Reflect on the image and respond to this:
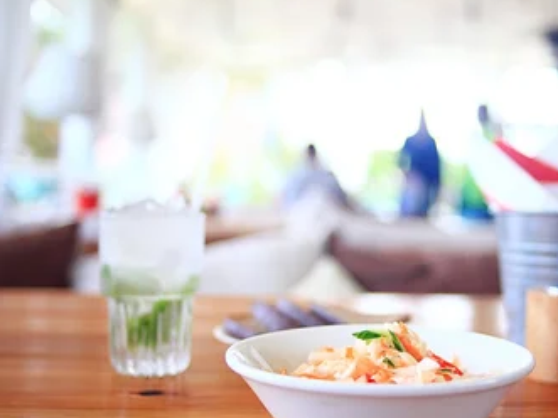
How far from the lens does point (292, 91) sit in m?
13.4

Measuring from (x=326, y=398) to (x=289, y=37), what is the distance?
11311 millimetres

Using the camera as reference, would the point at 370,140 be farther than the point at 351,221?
Yes

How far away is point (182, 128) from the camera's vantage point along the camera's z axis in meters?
11.6

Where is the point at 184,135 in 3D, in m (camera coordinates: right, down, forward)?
(-1.46, -1.15, 11.69)

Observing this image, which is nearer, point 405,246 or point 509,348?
point 509,348

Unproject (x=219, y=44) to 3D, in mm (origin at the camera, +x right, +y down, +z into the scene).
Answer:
(-913, -2593, 11706)

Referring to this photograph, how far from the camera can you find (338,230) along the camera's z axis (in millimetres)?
2325

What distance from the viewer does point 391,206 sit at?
12485 millimetres

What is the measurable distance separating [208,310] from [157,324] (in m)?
0.49

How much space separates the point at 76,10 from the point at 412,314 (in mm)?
7013

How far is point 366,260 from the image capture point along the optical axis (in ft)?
7.15

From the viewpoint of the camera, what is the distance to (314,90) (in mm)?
13352

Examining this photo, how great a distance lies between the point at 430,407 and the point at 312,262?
5.00ft

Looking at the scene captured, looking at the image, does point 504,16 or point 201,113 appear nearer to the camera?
point 504,16

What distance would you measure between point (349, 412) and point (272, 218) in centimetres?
515

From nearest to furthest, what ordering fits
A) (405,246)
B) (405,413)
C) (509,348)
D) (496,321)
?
(405,413)
(509,348)
(496,321)
(405,246)

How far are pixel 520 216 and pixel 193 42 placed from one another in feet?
36.1

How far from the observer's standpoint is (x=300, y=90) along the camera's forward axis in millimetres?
13364

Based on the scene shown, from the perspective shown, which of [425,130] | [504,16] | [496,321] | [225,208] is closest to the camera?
[496,321]

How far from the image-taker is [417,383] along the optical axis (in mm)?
505

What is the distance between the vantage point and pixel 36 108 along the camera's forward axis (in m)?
4.41

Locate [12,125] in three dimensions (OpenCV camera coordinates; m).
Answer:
(-1.51, -0.48, 4.37)
